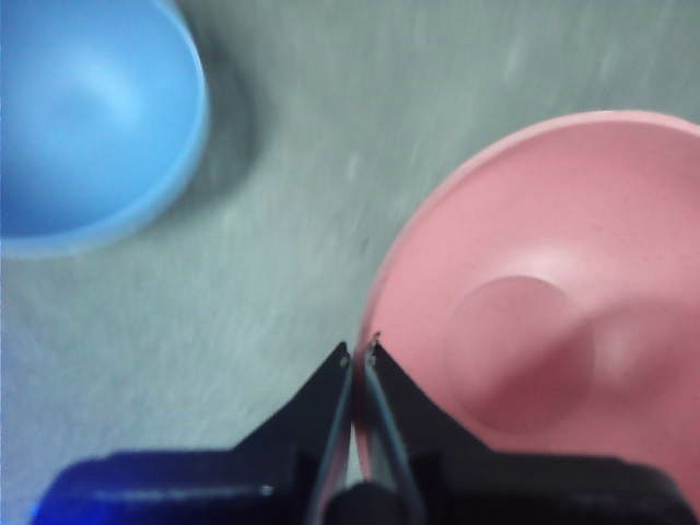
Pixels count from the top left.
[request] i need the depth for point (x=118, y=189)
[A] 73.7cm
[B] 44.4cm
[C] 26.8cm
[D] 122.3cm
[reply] [C]
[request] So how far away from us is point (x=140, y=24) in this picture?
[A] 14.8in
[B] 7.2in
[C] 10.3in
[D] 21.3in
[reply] [C]
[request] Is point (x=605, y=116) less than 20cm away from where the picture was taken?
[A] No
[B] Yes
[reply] [B]
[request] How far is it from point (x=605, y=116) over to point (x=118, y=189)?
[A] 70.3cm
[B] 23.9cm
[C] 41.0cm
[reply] [B]
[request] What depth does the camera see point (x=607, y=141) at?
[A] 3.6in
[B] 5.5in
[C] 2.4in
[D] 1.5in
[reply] [B]
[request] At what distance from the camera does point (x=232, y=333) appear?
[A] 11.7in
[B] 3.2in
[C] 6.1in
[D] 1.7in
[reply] [A]
